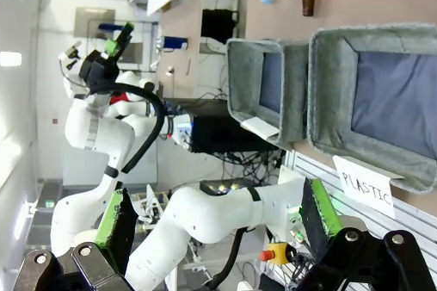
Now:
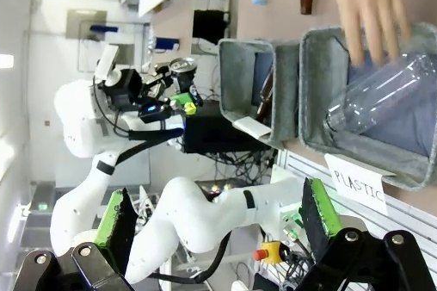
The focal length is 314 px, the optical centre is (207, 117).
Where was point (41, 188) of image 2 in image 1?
[48, 185]
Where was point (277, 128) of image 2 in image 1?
[285, 129]
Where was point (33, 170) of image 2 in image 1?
[40, 167]
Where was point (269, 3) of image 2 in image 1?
[277, 3]
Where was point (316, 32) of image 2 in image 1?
[325, 32]
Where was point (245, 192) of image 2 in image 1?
[252, 192]
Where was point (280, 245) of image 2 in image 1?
[287, 246]
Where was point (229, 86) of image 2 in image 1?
[237, 86]
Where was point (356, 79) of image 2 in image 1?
[365, 81]
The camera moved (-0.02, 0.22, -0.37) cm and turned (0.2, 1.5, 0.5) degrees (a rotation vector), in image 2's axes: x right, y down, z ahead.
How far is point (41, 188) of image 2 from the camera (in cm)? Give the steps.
Match in image 1: (48, 185)
Lens distortion: too large to triangulate
Depth by eye ≈ 480.5 cm
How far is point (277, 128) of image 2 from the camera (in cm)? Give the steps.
Match in image 1: (285, 129)
Lens distortion: small
Corrected for the turn = (285, 129) rotated by (-0.2, -1.5, -0.5) degrees = (276, 129)
Shift in x = 276 − 277 = -1 px, too small to triangulate
Depth by eye ≈ 67.2 cm
